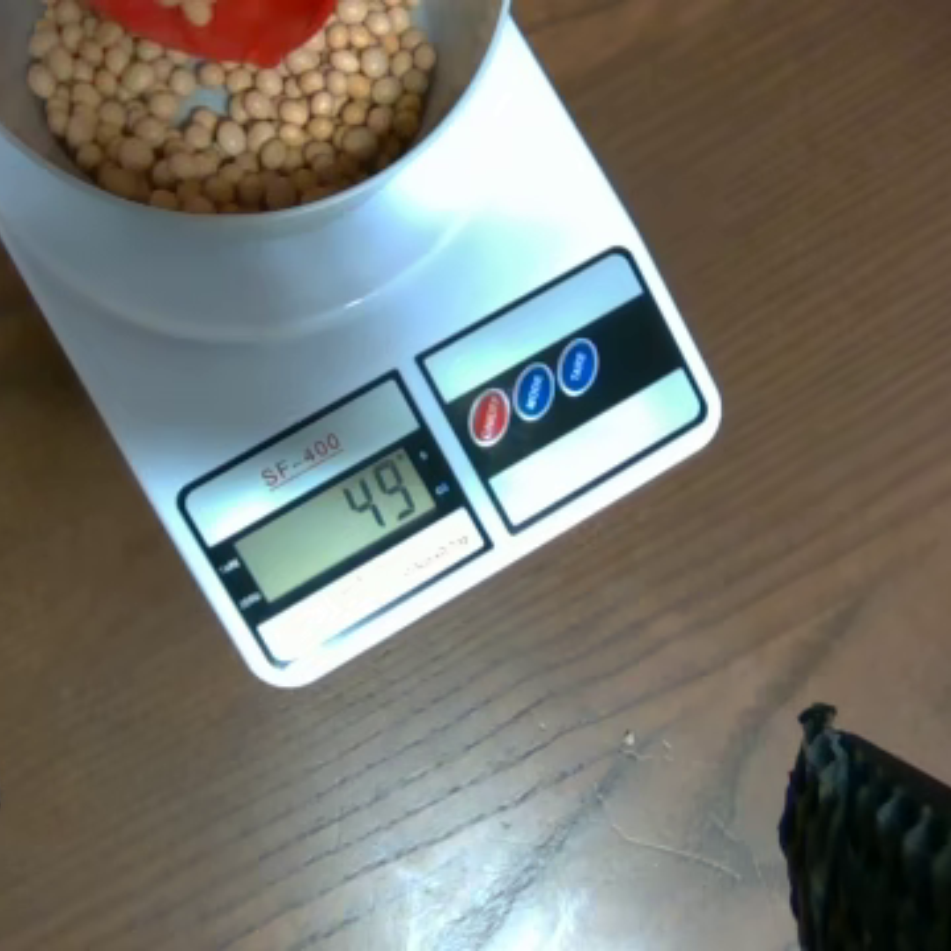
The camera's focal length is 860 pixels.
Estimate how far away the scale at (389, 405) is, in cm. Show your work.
True size ≈ 15.0 cm
Edge pixels: (76, 366), (554, 95)
Size in pixels = √((554 − 76)² + (366 − 95)²) = 549 px
Depth = focal length × true size ÷ size in pixels = 860 × 15.0 ÷ 549 = 23.5 cm
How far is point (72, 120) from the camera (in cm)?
19.6
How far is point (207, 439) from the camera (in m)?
0.224
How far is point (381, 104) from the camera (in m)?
0.208
